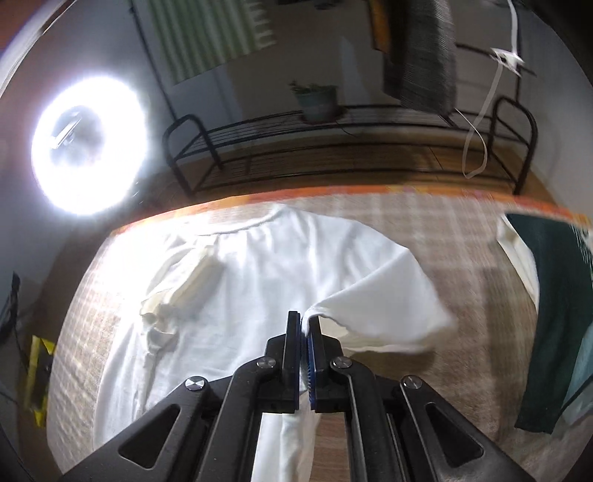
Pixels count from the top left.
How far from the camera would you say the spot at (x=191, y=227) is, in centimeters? 30.2cm
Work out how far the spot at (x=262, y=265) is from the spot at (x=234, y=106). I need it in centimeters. 124.3cm
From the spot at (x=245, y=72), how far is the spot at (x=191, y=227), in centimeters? 110.2cm
